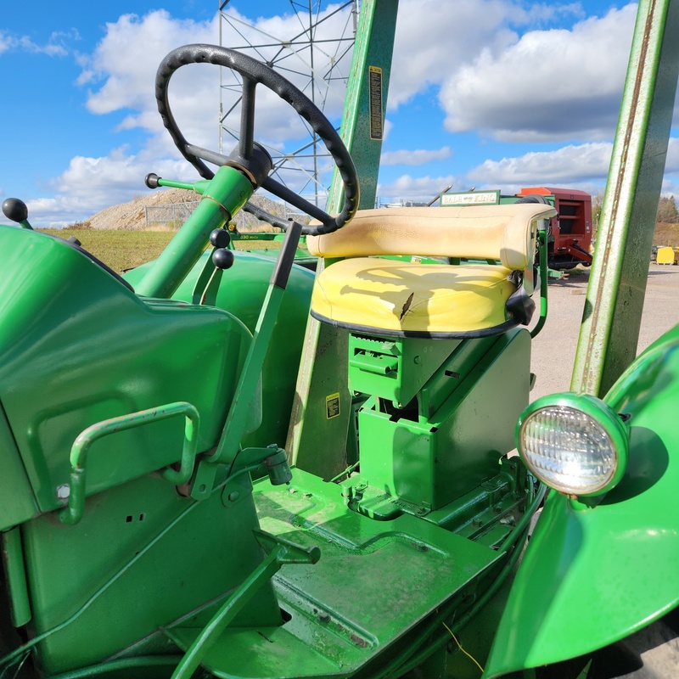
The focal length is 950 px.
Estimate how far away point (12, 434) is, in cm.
130.5
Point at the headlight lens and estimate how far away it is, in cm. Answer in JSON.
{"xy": [573, 444], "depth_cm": 135.9}
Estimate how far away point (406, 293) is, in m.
1.927
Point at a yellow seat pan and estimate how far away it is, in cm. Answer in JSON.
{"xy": [412, 296], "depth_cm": 191.4}
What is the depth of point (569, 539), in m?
1.371
